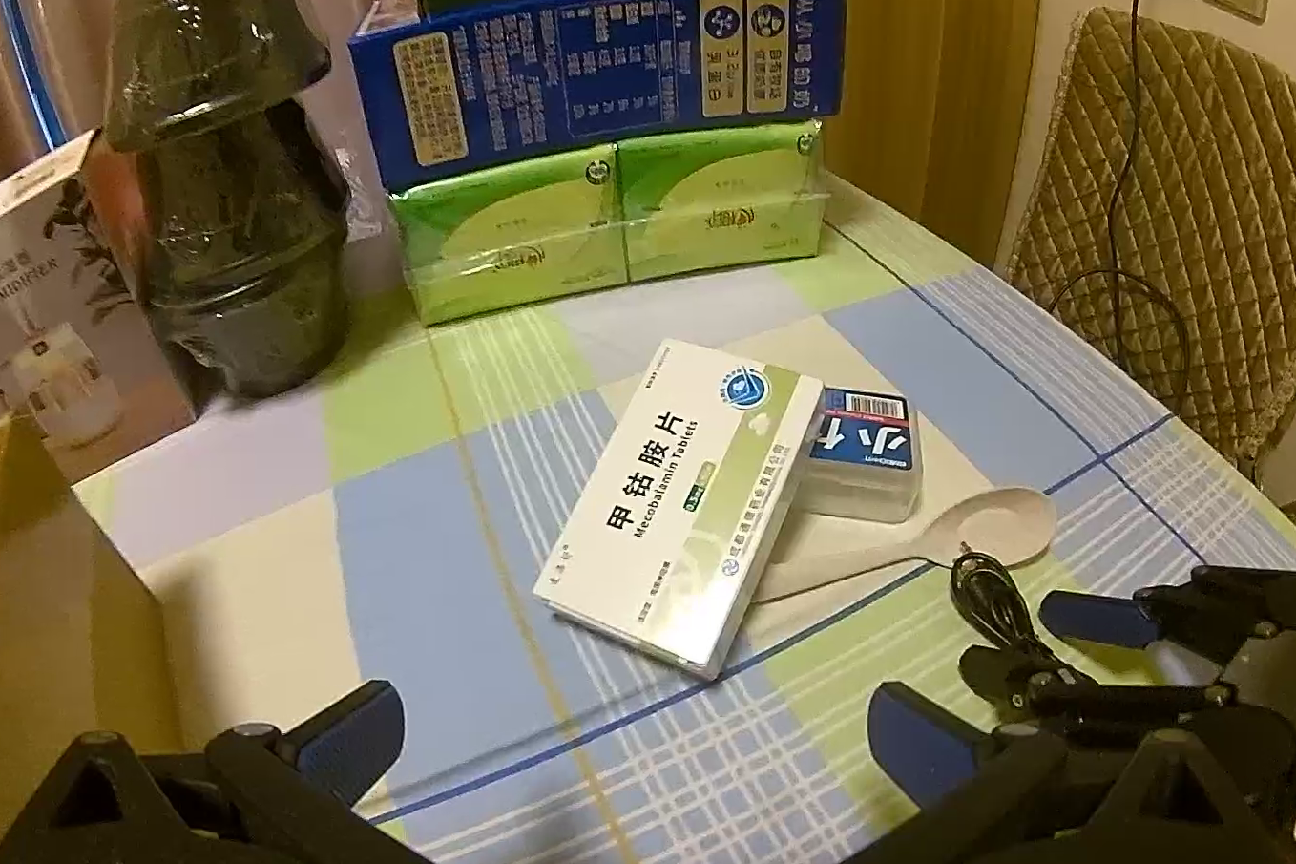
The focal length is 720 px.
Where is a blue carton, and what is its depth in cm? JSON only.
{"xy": [595, 88], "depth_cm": 33.8}
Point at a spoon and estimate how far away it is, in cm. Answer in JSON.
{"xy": [995, 529], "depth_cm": 28.7}
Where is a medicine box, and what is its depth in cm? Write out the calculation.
Location: (686, 517)
Edge pixels: (599, 460), (776, 536)
Apparent size = √((776 − 599)² + (536 − 460)²) = 193 px
Physical size ≈ 7.3 cm
Distance = focal length × physical size ÷ apparent size = 720 × 7.3 ÷ 193 = 27.2 cm
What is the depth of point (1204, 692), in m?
0.149
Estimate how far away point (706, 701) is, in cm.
25.3
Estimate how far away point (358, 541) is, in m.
0.310
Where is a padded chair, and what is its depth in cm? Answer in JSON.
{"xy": [1197, 223], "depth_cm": 54.9}
